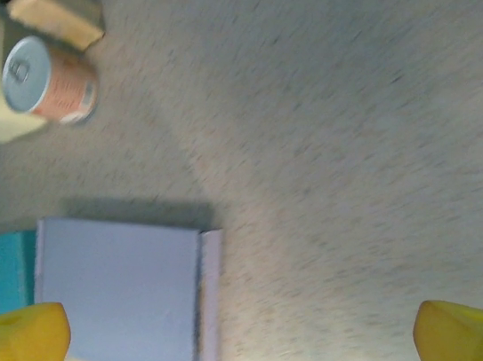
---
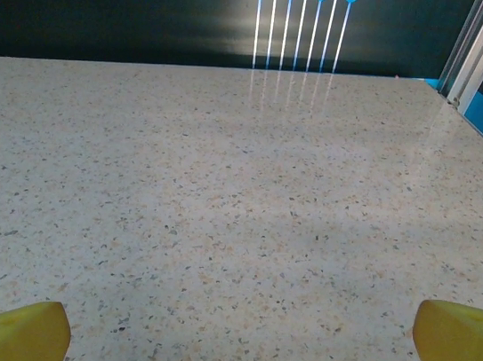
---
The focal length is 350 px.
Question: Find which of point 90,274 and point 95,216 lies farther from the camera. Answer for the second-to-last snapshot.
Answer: point 95,216

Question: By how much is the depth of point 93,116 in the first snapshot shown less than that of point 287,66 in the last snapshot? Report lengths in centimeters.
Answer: 9.2 cm

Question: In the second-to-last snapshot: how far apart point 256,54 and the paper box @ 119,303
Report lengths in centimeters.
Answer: 24.7 cm

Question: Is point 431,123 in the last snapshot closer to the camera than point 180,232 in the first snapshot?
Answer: no

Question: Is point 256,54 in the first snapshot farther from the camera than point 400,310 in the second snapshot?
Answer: yes

